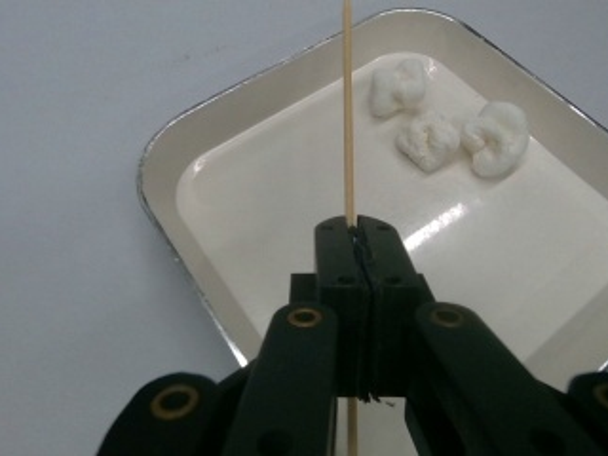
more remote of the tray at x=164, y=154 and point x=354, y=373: tray at x=164, y=154
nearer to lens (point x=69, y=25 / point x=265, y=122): point x=265, y=122
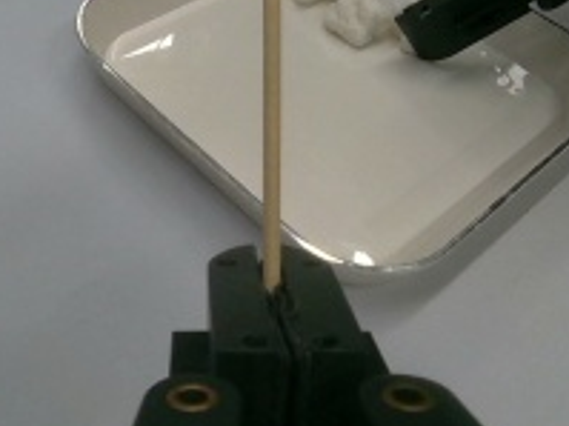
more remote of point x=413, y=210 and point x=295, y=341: point x=413, y=210
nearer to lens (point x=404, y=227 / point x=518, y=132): point x=404, y=227
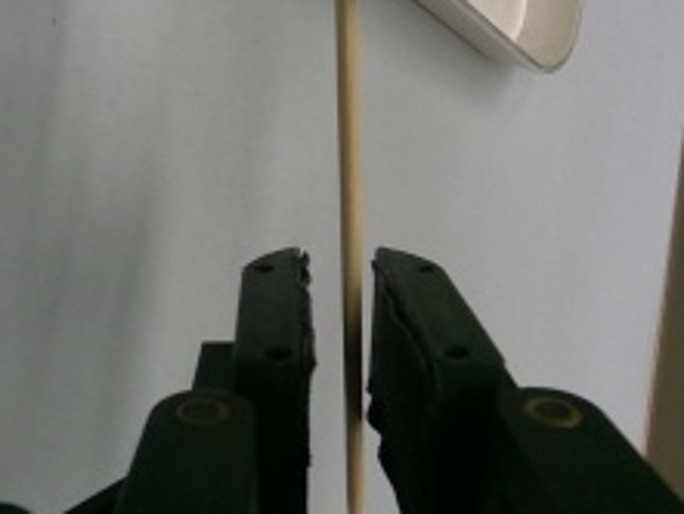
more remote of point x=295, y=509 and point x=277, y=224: point x=277, y=224
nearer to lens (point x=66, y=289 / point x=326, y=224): point x=66, y=289
